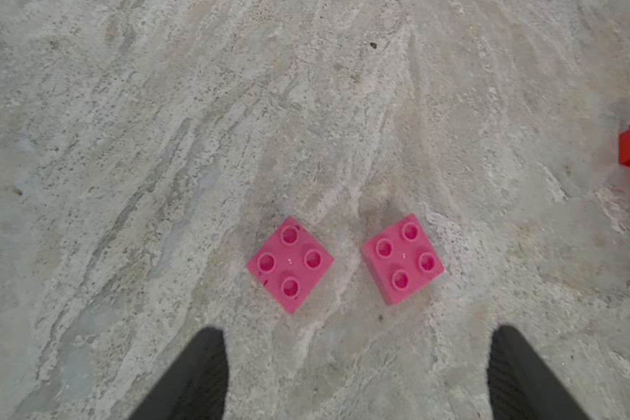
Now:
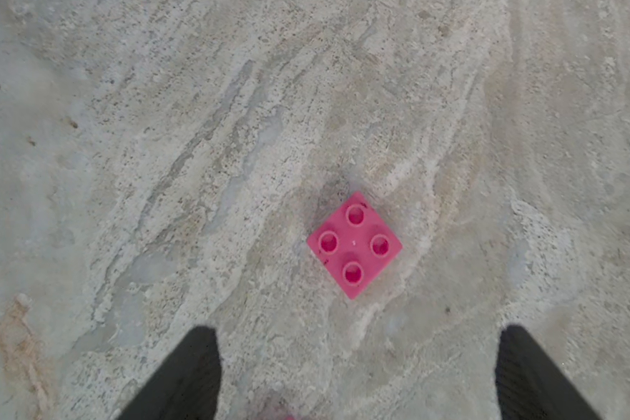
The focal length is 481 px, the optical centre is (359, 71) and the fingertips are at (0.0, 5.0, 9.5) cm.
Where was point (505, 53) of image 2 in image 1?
[408, 91]
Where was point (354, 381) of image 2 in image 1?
[300, 398]
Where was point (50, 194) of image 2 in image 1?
out of view
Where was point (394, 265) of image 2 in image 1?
[329, 283]
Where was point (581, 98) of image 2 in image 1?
[474, 122]
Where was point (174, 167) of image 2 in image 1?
[118, 220]
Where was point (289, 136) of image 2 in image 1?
[227, 180]
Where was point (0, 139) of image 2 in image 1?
out of view
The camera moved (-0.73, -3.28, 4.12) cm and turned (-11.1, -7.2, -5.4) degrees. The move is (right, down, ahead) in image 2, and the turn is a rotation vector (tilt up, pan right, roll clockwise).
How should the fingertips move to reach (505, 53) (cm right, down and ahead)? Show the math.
Match in image 1: (408, 91)
Lens distortion: small
With the camera's turn undone = (408, 91) rotated by (11.1, 7.2, 5.4) degrees = (473, 4)
Shift in y = 4 − 53 = -49 px
Pixels from centre = 4 − 71 = -67 px
Depth = (focal length × move down − pixels from centre × move ahead) ÷ shift = (481 × (-3.28) − (-67) × 4.12) ÷ (-49) = (-1577.68 − (-276.04)) ÷ (-49) = -1301.64 ÷ (-49) = 26.6 cm
Right of the camera = (x − centre x) × depth ÷ focal length = (505 − 359) × 26.6 ÷ 481 = 8.1 cm
Down from the camera = (y − centre y) × depth ÷ focal length = (53 − 71) × 26.6 ÷ 481 = -1.0 cm
From the fingertips = (right, down, depth) − fingertips = (8.1, -1.0, 26.6) − (0.0, 5.0, 9.5) = (8.1, -6.0, 17.1) cm
Would closing now pinch that exact spot? no
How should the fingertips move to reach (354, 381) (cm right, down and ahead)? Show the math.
Match in image 1: (300, 398)
Lens distortion: small
With the camera's turn undone = (300, 398) rotated by (11.1, 7.2, 5.4) degrees = (341, 271)
Shift in y = 271 − 381 = -110 px
Pixels from centre = 271 − 71 = 200 px
Depth = (focal length × move down − pixels from centre × move ahead) ÷ shift = (481 × (-3.28) − 200 × 4.12) ÷ (-110) = (-1577.68 − 824) ÷ (-110) = -2401.68 ÷ (-110) = 21.8 cm
Right of the camera ≈ -0.2 cm
Down from the camera ≈ 13.1 cm
From the fingertips = (right, down, depth) − fingertips = (-0.2, 13.1, 21.8) − (0.0, 5.0, 9.5) = (-0.2, 8.1, 12.3) cm
Would closing now pinch that exact spot? no
